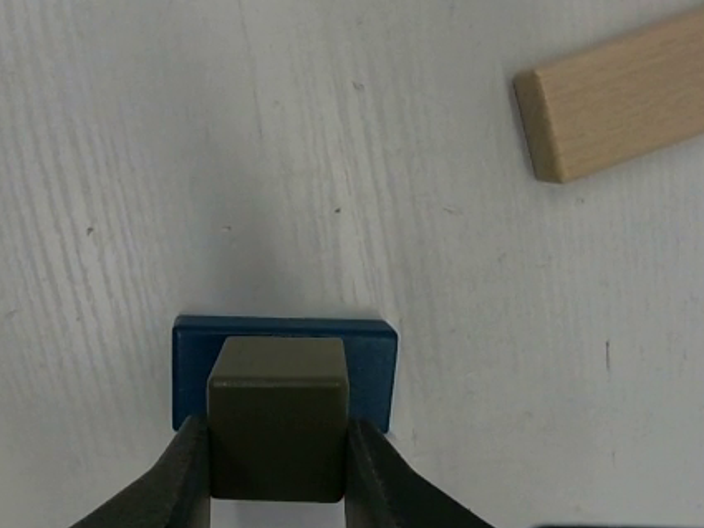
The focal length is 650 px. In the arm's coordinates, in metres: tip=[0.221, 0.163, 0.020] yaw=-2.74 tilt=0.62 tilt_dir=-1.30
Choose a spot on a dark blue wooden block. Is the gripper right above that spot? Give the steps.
Dark blue wooden block: at (199, 336)
Spot straight below the gripper: (285, 416)
Gap right in the picture: about -0.020 m
Gap up in the picture: about 0.013 m
Picture right, in the arm's axes = (cos(yaw), sin(yaw)) = (cos(-2.74), sin(-2.74)) = (-0.920, -0.391)
Picture up, in the arm's axes = (-sin(yaw), cos(yaw)) = (0.391, -0.920)
Move = gap right * picture right + gap up * picture up = -0.020 * (-0.920, -0.391) + 0.013 * (0.391, -0.920) = (0.023, -0.004) m
Goal = tip + move = (0.221, 0.163) + (0.023, -0.004) = (0.244, 0.159) m
Distance to move = sqrt(0.023^2 + (-0.004)^2) = 0.023 m
Lined up (within 0.02 m)? 0.023 >= 0.02, so no
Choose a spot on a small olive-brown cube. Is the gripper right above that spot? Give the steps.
Small olive-brown cube: at (275, 389)
Spot straight below the gripper: (285, 416)
Gap right in the picture: about -0.003 m
Gap up in the picture: about 0.012 m
Picture right, in the arm's axes = (cos(yaw), sin(yaw)) = (cos(-2.74), sin(-2.74)) = (-0.920, -0.391)
Picture up, in the arm's axes = (-sin(yaw), cos(yaw)) = (0.391, -0.920)
Move = gap right * picture right + gap up * picture up = -0.003 * (-0.920, -0.391) + 0.012 * (0.391, -0.920) = (0.007, -0.010) m
Goal = tip + move = (0.221, 0.163) + (0.007, -0.010) = (0.228, 0.153) m
Distance to move = sqrt(0.007^2 + (-0.010)^2) = 0.012 m
Lined up (within 0.02 m)? 0.012 < 0.02, so yes
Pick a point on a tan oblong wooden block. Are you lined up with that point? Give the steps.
Tan oblong wooden block: at (688, 75)
Spot straight below the gripper: (285, 416)
Gap right in the picture: about 0.101 m
Gap up in the picture: about 0.077 m
Picture right, in the arm's axes = (cos(yaw), sin(yaw)) = (cos(-2.74), sin(-2.74)) = (-0.920, -0.391)
Picture up, in the arm's axes = (-sin(yaw), cos(yaw)) = (0.391, -0.920)
Move = gap right * picture right + gap up * picture up = 0.101 * (-0.920, -0.391) + 0.077 * (0.391, -0.920) = (-0.063, -0.110) m
Goal = tip + move = (0.221, 0.163) + (-0.063, -0.110) = (0.158, 0.053) m
Distance to move = sqrt((-0.063)^2 + (-0.110)^2) = 0.127 m
Lined up (within 0.02 m)? 0.127 >= 0.02, so no
